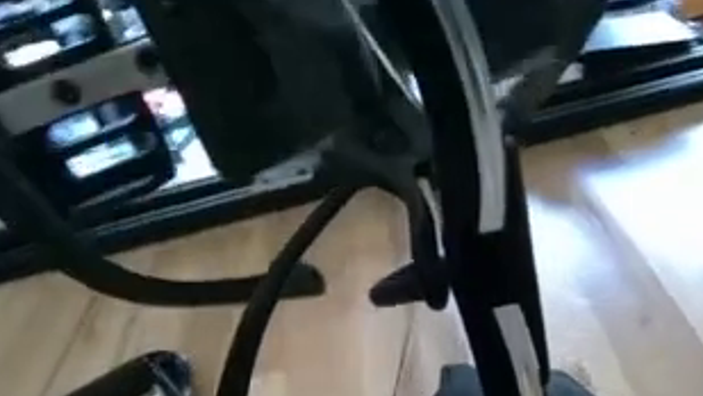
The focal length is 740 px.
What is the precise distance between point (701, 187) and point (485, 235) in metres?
0.45

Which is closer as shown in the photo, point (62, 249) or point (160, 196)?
point (62, 249)

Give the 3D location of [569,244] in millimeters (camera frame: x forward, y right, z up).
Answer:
(464, 141, -30)

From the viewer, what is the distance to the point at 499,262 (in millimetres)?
85

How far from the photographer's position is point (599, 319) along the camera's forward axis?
0.39m

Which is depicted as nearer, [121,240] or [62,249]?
[62,249]

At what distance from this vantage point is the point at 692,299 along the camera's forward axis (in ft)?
1.25

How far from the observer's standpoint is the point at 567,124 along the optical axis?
0.61 m

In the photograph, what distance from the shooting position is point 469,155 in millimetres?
84

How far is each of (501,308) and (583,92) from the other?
0.59m

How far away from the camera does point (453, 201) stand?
0.282 ft

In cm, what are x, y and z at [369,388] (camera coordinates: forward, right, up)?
(39.6, 1.0, -10.4)

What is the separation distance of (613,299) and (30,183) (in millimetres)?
322

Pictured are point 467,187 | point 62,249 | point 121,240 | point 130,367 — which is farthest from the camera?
point 121,240

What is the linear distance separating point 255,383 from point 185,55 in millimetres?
309

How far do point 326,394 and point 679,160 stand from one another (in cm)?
30.9

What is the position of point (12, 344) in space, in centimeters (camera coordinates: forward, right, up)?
(55.9, -24.9, -11.0)

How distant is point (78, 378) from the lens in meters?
0.49

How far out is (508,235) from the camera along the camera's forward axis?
0.09m

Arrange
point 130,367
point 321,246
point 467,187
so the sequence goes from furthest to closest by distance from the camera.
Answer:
point 321,246 > point 130,367 > point 467,187

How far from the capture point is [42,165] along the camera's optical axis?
0.18 m

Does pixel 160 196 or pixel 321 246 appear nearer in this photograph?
pixel 321 246

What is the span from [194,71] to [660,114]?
524 mm
